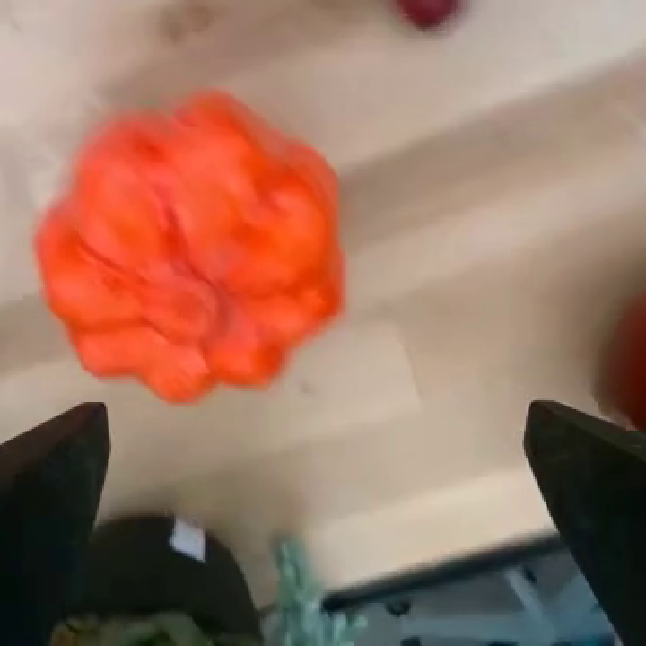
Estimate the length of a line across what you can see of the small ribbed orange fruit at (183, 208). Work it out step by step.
True size ≈ 6.6 cm
Endpoints: (161, 111), (225, 385)
Apparent size = √((225 - 161)² + (385 - 111)²) = 281 px
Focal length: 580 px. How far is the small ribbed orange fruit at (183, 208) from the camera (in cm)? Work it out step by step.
Distance from the camera = focal length · true size / apparent size = 580 · 6.6 / 281 = 13.6 cm
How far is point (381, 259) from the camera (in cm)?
18.9
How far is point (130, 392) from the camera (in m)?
0.21
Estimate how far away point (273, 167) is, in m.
0.12
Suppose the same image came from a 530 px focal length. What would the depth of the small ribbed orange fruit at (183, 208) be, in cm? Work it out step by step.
Distance from the camera = focal length · true size / apparent size = 530 · 6.6 / 281 = 12.4 cm
